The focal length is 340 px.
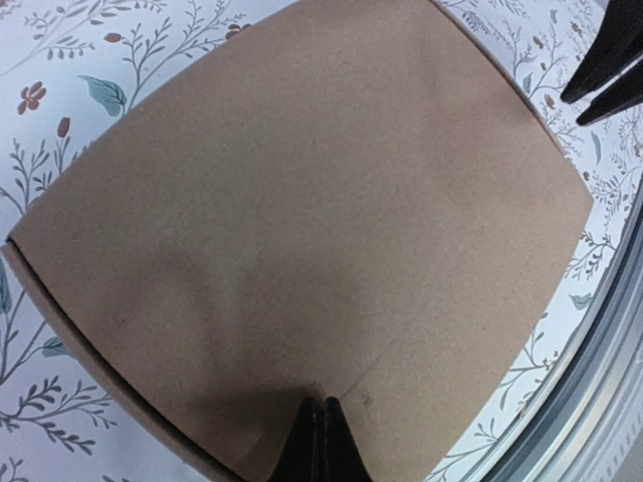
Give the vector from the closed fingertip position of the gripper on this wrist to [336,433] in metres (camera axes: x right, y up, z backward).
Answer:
(0.004, 0.006, 0.021)

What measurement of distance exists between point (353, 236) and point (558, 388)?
0.20 meters

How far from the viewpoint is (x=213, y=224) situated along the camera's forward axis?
0.304 feet

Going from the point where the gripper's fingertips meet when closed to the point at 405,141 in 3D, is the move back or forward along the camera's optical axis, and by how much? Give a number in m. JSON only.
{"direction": "forward", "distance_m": 0.018}

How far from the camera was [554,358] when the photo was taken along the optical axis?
0.16m

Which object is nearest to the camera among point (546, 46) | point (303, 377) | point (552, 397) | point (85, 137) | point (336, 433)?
point (336, 433)

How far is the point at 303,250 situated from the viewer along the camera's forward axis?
98 mm

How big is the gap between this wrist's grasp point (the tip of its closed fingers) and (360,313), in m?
0.03

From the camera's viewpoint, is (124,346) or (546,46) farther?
(546,46)

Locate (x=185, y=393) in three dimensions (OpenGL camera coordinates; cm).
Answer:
(-3.7, -4.4, -8.4)

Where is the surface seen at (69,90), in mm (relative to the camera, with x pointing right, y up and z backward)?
(-111, 65, -116)

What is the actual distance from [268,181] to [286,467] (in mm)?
75

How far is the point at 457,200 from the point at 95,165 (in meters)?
0.12

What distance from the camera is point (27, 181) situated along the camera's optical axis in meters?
0.11

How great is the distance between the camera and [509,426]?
16.6cm

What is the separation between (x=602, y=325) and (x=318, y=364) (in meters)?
0.23

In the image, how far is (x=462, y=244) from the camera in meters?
0.11

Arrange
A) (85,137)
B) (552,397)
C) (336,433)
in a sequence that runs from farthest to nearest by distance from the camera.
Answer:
(552,397) > (85,137) > (336,433)

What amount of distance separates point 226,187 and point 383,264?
0.05 m

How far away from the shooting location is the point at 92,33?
0.12 metres

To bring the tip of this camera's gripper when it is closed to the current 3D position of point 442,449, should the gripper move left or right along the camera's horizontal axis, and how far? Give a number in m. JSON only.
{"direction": "right", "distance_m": 0.043}

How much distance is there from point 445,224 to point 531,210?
1.84 inches

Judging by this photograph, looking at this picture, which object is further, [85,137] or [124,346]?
[85,137]

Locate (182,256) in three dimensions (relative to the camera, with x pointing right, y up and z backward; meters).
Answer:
(-0.038, -0.006, -0.089)

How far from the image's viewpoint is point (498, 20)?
0.19 m

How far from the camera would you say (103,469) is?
99 mm

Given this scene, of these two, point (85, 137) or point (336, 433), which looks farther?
point (85, 137)
